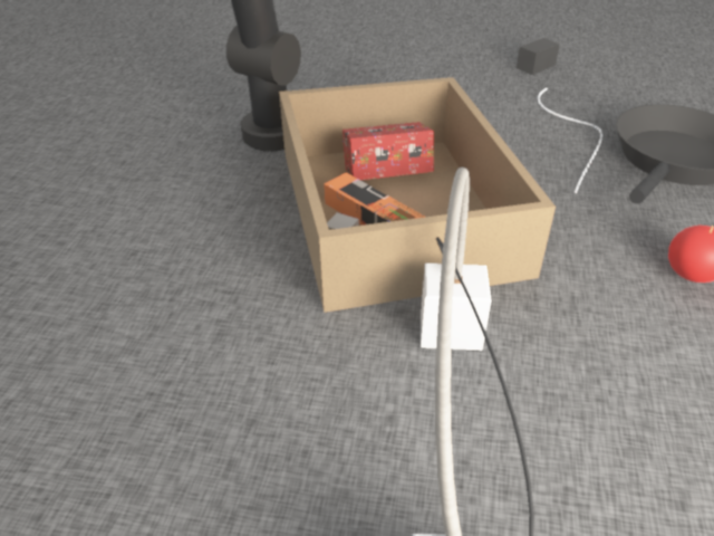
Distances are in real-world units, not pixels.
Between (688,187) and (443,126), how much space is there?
1.421 ft

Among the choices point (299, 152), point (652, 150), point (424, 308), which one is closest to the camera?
point (424, 308)

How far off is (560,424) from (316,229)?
1.167 feet

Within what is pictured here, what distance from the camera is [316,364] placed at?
2.394 ft

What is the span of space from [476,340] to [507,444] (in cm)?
13.5

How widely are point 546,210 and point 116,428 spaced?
1.826 feet

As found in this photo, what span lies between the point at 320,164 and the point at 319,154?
0.033 m

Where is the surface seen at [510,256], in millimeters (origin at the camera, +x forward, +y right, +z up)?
(803, 202, 15)

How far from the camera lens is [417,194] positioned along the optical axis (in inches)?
39.15

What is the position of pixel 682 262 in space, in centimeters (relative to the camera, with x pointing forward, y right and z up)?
(80.3, 43.7, 0.7)

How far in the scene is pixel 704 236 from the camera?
31.15 inches

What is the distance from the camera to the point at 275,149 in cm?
110.0

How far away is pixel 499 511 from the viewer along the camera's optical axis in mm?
585

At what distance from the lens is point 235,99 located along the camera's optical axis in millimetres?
1264

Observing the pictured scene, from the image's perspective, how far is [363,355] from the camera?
2.424 ft

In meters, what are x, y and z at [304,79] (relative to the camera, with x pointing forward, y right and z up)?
(1.339, -0.114, 0.406)

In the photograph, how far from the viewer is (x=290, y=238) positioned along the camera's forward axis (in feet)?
3.001

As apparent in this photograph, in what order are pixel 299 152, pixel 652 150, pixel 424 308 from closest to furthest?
pixel 424 308
pixel 299 152
pixel 652 150

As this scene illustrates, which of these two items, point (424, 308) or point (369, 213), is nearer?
point (424, 308)

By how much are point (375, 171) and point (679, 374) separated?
20.95 inches

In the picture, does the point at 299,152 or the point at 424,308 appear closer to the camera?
the point at 424,308

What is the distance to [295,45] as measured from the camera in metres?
1.034
